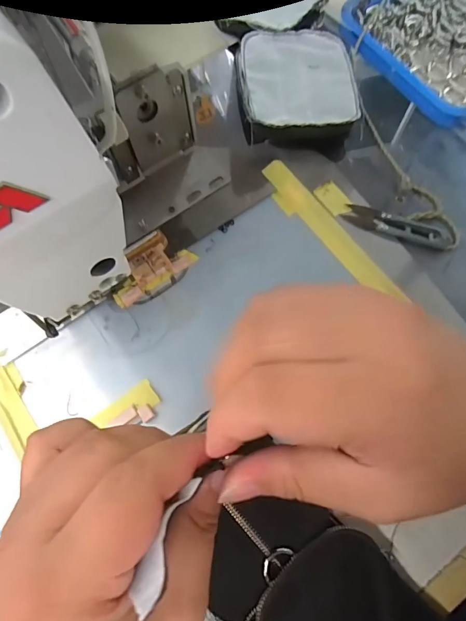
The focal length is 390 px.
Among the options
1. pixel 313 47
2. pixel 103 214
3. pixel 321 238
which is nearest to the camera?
pixel 103 214

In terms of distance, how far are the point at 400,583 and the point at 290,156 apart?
0.395 meters

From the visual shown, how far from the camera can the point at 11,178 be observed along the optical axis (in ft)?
0.524

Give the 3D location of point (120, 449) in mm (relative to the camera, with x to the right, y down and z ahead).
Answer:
(-45, 55, 155)

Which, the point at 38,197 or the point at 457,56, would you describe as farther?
the point at 457,56

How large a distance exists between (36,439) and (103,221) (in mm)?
117

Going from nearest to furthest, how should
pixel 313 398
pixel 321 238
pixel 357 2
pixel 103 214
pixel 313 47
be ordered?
pixel 313 398 < pixel 103 214 < pixel 321 238 < pixel 313 47 < pixel 357 2

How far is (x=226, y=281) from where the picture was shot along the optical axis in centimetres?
37.0

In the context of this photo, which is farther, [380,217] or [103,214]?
[380,217]

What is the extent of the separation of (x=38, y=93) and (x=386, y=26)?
1.656 feet

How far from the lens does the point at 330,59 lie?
1.390 ft

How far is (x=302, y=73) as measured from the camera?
425 millimetres

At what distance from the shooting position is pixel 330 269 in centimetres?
36.8

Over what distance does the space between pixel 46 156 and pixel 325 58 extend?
1.248ft

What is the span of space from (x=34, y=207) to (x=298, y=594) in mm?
299

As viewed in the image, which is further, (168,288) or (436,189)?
(436,189)

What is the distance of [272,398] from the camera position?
0.124 meters

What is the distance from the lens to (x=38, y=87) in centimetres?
14.3

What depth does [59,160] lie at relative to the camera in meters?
0.167

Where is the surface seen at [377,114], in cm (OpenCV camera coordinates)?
(18.3, -25.0, 49.6)

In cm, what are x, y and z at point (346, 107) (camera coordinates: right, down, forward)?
(11.9, -21.3, 40.7)

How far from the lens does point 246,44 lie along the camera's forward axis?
0.427 m

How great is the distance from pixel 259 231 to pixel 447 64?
13.15 inches
